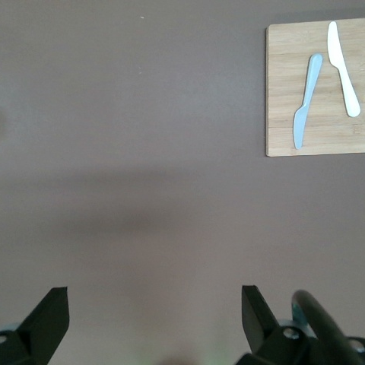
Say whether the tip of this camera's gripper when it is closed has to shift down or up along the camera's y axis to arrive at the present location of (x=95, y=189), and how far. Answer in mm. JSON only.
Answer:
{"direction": "up", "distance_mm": 46}

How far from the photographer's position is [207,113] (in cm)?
57.2

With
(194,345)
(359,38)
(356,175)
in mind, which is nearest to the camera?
(359,38)

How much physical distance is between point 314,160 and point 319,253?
0.645 feet

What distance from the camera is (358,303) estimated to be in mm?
639

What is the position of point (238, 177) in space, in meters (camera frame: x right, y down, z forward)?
(0.112, -0.010, 0.594)

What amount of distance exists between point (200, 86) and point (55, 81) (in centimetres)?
28.2

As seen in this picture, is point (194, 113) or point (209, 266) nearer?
point (194, 113)

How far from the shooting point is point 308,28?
537mm

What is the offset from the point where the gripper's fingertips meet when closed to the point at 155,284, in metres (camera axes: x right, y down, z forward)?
(-0.043, 0.160, 0.472)

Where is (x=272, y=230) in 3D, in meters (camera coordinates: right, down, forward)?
(0.186, 0.098, 0.613)

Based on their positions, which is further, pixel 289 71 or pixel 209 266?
pixel 209 266

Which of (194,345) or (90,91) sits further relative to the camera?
(194,345)

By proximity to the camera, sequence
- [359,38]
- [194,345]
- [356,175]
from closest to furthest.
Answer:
1. [359,38]
2. [356,175]
3. [194,345]

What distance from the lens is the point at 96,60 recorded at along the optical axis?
0.557 m

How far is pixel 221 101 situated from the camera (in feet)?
1.865

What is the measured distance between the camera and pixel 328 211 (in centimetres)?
60.4

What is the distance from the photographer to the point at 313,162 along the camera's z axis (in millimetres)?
587

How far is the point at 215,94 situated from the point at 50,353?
20.41 inches

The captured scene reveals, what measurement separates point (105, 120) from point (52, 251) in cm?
30.7

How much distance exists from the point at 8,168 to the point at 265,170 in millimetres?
525

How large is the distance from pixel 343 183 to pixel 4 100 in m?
0.696

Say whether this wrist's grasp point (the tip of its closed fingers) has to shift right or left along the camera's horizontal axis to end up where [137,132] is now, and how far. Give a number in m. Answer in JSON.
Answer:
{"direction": "left", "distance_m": 0.074}

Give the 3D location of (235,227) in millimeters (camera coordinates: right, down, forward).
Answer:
(109, 94, 612)

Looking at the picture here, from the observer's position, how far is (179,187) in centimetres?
59.9

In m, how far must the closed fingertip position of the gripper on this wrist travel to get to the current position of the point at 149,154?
0.443

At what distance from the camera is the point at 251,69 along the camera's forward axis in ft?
1.829
